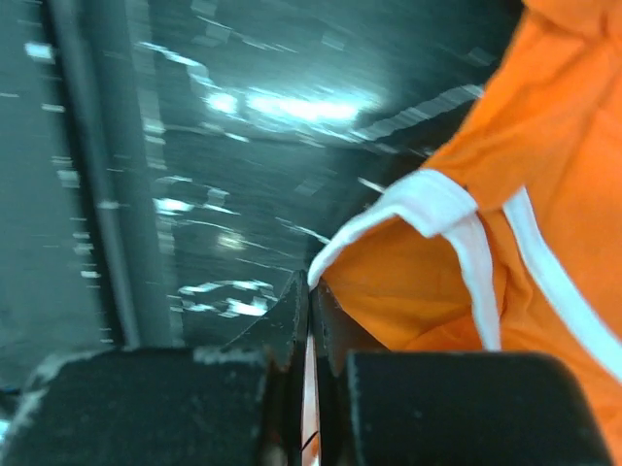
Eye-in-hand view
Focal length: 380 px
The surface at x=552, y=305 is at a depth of 5.0in.
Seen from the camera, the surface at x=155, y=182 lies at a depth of 6.3in.
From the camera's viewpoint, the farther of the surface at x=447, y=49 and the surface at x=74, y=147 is the surface at x=74, y=147.
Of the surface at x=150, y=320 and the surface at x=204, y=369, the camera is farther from the surface at x=150, y=320.
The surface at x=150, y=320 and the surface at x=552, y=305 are 7.1in apart.
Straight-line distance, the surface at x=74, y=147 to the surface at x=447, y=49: 6.1in.
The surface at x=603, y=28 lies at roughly 4.0in from the camera.
